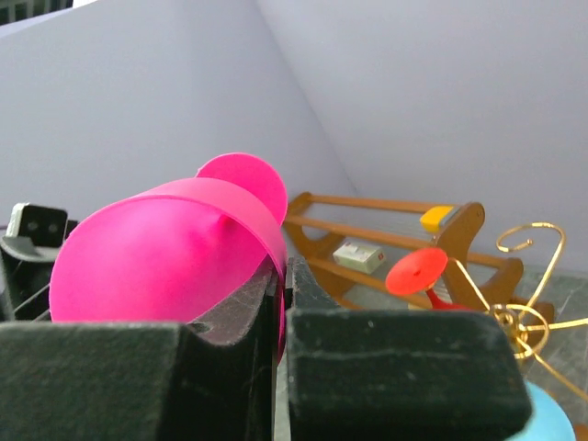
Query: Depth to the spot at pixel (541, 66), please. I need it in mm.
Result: 548 millimetres
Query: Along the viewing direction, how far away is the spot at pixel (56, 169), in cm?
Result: 67 centimetres
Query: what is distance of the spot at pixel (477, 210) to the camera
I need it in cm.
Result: 51 centimetres
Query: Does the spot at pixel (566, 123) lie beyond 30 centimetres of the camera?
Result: Yes
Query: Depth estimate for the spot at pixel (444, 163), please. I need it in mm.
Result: 786 millimetres
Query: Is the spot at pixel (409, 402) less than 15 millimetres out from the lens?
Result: No
